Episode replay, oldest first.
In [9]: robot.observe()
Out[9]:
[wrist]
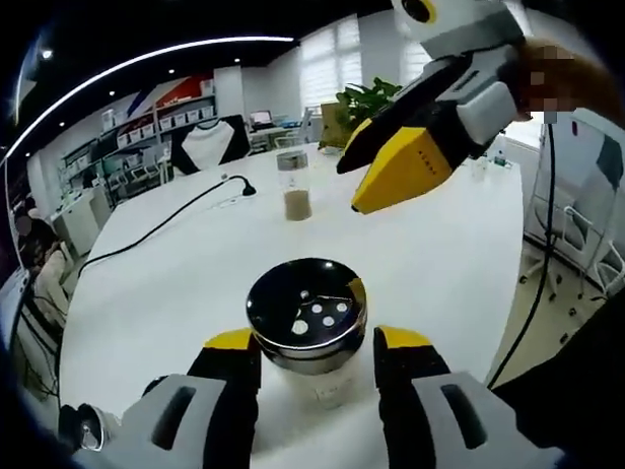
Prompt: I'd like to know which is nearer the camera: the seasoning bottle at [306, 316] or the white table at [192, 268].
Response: The seasoning bottle is the nearer one.

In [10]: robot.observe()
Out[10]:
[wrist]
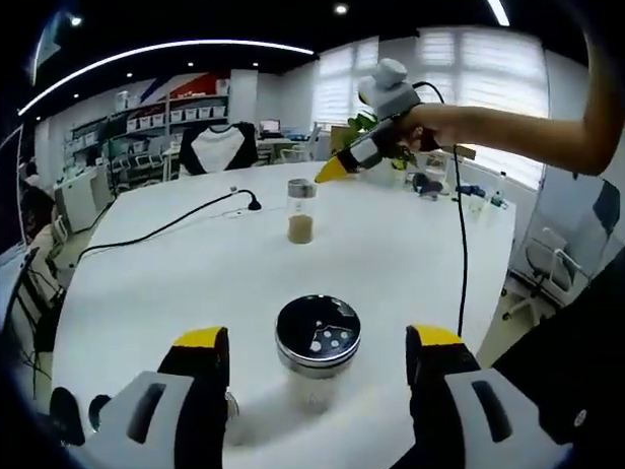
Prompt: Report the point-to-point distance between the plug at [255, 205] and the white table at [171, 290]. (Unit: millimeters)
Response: My estimate is 342 millimeters.

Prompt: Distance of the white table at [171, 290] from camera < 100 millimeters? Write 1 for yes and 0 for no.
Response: 0

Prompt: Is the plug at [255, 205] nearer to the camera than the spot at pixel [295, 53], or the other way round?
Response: The plug at [255, 205] is closer to the camera.

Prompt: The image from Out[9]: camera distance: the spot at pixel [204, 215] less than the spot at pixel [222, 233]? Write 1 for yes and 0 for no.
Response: 0

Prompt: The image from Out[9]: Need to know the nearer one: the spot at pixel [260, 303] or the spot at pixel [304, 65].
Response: Looks like the spot at pixel [260, 303].

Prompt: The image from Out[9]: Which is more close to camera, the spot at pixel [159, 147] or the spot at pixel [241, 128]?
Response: The spot at pixel [241, 128].

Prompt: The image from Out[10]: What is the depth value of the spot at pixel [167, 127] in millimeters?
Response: Roughly 3432 millimeters.

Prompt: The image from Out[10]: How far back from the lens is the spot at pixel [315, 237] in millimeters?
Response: Around 464 millimeters.

